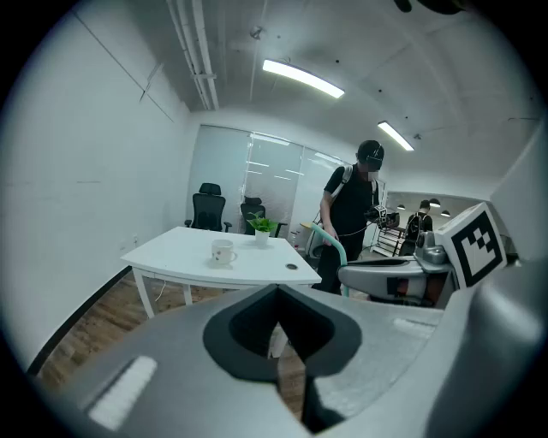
Q1. Give a pixel on any cup, and its distance along the optical axis in m.
A1. 223,251, 0.51 meters

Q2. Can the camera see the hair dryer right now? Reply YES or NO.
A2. NO

